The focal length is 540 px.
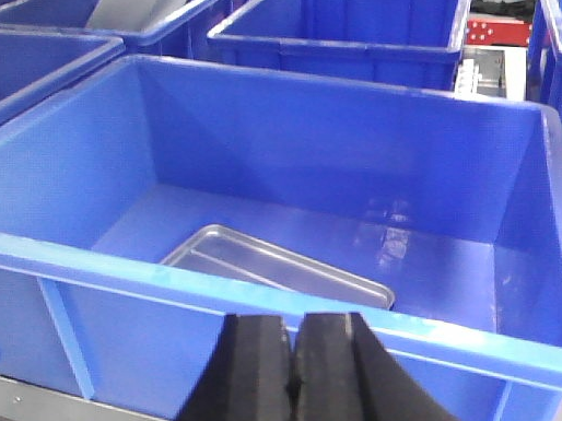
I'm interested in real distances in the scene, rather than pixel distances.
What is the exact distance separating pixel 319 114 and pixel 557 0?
53.8 cm

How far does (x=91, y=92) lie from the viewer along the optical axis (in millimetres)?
571

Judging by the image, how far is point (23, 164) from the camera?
49.1 cm

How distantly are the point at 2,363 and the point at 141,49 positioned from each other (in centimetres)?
46.2

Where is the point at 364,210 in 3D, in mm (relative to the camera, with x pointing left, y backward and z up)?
(-97, -627, 0)

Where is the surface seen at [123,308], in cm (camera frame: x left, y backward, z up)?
(10.3, -35.6, -6.4)

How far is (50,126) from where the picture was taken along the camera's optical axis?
516 mm

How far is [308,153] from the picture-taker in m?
0.614

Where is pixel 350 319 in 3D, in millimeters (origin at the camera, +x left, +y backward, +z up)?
(-14, -111, -22)

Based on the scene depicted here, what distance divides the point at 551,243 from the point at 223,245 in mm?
338

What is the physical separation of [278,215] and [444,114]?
22.3cm

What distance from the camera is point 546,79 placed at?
2.410 feet

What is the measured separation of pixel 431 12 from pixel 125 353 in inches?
36.09

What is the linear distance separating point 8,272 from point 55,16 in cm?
75.7

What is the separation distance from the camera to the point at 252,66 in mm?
741

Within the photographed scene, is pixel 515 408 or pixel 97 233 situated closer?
pixel 515 408

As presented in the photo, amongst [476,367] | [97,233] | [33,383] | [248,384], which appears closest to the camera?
[248,384]

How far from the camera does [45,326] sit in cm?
38.9

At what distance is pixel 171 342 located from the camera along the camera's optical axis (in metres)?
0.363

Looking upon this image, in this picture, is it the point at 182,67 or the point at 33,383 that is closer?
the point at 33,383

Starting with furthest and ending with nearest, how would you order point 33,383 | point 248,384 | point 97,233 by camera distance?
point 97,233
point 33,383
point 248,384

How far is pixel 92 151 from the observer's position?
58.3 centimetres

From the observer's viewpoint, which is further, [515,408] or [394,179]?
[394,179]
